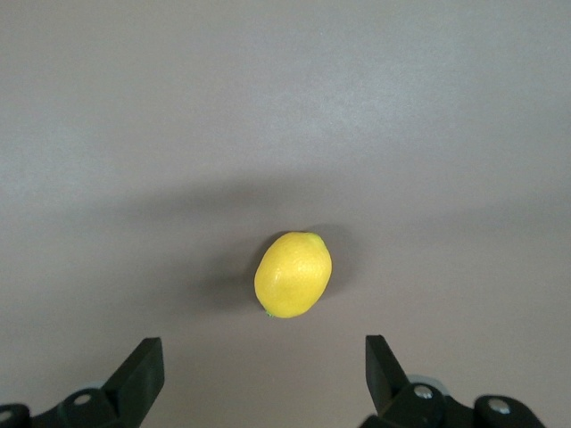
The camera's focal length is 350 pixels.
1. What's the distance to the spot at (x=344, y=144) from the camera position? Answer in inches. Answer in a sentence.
The camera's distance to the spot at (x=344, y=144) comes out to 12.9 inches.
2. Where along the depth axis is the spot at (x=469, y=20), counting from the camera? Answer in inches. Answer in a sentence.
Relative to the camera, the spot at (x=469, y=20) sits at a depth of 12.0 inches.
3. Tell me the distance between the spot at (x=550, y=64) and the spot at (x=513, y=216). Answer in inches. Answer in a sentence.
The actual distance between the spot at (x=550, y=64) and the spot at (x=513, y=216) is close to 5.6 inches.
